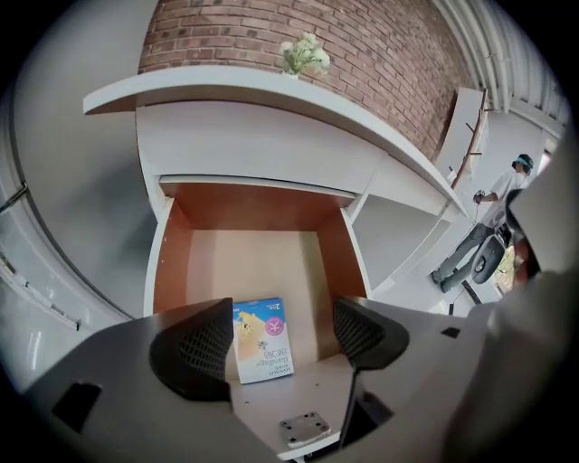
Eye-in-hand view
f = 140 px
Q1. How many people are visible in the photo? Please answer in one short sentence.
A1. There is one person visible.

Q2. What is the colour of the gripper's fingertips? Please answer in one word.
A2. Black

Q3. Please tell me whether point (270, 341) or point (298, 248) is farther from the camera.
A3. Point (298, 248).

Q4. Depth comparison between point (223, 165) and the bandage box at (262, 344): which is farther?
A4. The bandage box at (262, 344).

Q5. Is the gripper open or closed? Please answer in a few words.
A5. The gripper is open.

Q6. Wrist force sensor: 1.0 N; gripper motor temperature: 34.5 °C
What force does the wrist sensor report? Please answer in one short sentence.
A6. The wrist sensor reports a force of 1.0 N.

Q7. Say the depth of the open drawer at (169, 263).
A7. 14 centimetres.

